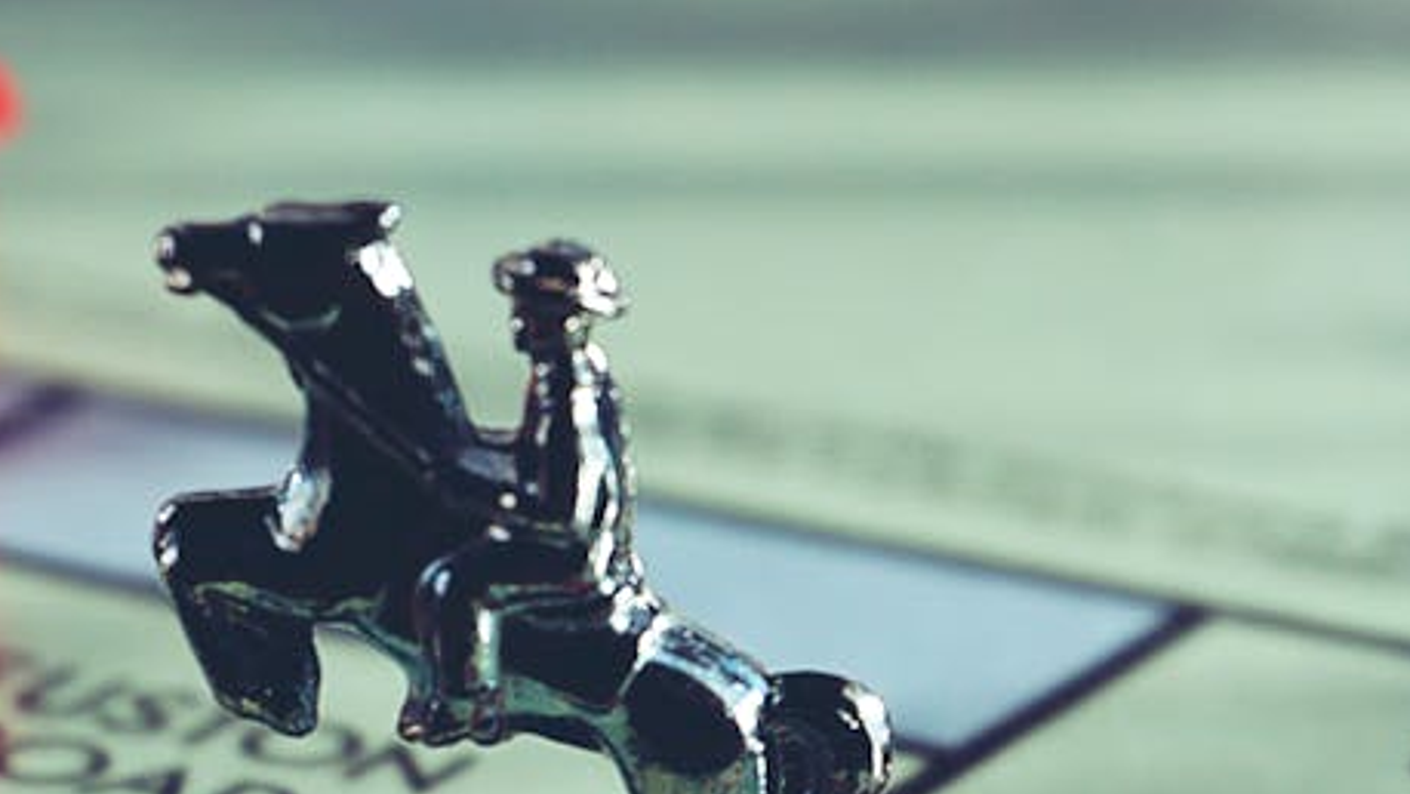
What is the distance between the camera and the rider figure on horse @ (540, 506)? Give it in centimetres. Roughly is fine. 22 centimetres.
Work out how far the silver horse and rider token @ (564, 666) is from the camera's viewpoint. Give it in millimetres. 223 millimetres.
